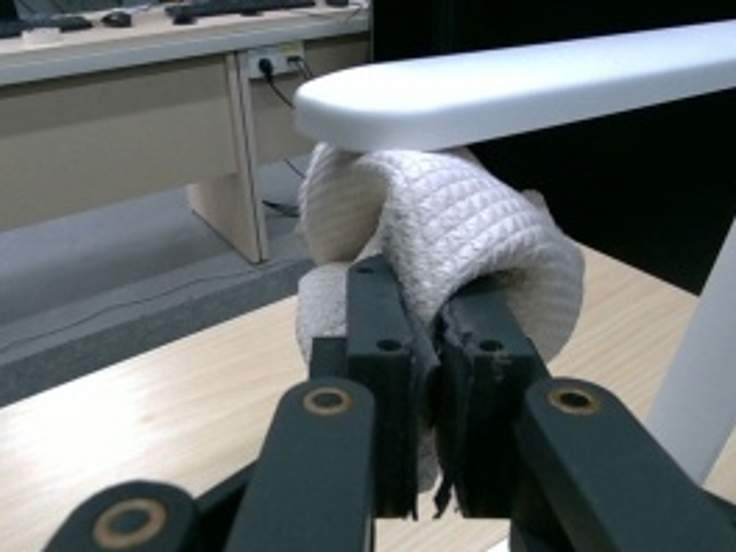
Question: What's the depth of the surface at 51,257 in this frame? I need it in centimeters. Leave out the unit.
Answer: 207.5

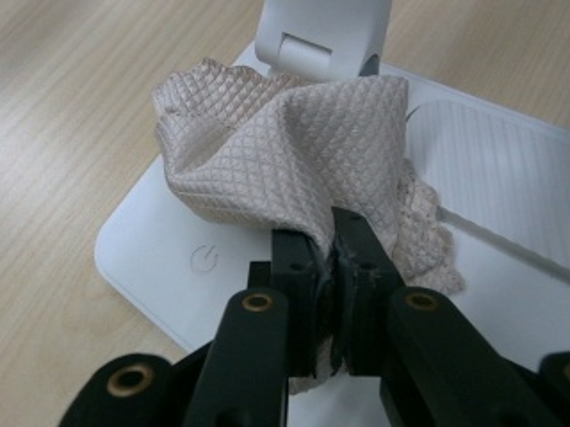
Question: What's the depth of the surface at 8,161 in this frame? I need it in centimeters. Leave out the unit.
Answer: 18.7

